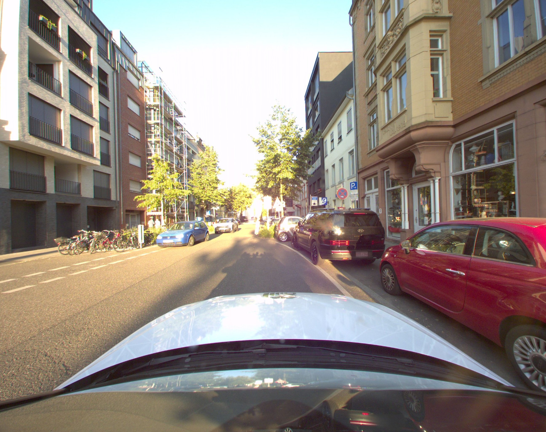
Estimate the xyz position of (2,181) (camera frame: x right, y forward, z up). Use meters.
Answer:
(-14.07, 10.47, 1.71)

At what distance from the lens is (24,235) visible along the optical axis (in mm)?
11873

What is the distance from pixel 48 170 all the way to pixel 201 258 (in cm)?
1324

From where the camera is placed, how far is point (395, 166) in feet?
29.6

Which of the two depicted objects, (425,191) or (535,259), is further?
(425,191)

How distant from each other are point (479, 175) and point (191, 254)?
50.7 feet

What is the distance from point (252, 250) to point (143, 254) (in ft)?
16.6

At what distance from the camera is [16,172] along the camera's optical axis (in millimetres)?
11233

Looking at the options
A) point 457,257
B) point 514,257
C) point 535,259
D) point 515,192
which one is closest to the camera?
point 535,259

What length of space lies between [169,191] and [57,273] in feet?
31.2

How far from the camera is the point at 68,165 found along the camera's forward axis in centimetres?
1489

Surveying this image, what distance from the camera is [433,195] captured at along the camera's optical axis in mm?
7624

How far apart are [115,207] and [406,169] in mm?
22187

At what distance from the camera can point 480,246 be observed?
7.67ft

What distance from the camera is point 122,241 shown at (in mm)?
10377

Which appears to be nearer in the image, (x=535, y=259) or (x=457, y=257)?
(x=535, y=259)

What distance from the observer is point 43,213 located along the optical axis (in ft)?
41.3

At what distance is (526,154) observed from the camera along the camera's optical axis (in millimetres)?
5086

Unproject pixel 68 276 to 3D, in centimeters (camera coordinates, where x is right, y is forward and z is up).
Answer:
(-606, 596, -179)

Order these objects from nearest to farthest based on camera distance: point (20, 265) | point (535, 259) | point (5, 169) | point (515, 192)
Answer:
point (535, 259) → point (515, 192) → point (20, 265) → point (5, 169)

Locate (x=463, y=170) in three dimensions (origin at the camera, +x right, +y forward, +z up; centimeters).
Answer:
(627, 687, 146)

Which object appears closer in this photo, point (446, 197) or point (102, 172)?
point (446, 197)

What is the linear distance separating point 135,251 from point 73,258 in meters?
2.27
